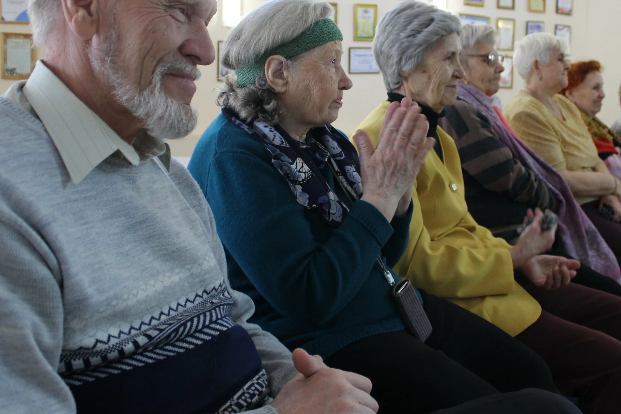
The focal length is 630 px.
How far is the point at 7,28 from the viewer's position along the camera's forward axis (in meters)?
4.19

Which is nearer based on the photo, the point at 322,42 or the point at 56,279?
the point at 56,279

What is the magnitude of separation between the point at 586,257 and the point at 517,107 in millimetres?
853

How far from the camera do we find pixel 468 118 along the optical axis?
7.99 ft

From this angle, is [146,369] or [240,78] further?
[240,78]

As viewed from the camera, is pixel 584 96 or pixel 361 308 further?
pixel 584 96

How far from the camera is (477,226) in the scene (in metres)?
2.05

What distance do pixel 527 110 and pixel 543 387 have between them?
1.69m

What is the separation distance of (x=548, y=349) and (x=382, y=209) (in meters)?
0.77

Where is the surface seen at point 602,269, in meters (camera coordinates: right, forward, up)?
(1.21, 2.56, -0.26)

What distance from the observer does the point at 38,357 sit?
2.46 ft

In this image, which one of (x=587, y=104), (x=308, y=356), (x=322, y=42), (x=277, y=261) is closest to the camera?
(x=308, y=356)

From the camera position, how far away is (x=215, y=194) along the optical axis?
1378 millimetres

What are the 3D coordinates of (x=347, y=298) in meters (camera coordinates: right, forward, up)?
(0.08, 1.34, -0.19)

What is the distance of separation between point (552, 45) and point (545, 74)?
167 mm

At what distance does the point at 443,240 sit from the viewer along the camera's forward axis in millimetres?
1923

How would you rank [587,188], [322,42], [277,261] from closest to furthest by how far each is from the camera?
[277,261]
[322,42]
[587,188]

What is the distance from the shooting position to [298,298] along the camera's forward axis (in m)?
1.31

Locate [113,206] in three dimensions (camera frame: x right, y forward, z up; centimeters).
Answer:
(-28, 92, 0)

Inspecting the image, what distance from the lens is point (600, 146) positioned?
10.8 ft

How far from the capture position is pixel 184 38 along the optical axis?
1.02 meters

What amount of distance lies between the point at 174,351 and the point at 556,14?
711 cm

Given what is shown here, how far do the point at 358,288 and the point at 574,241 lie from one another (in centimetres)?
156
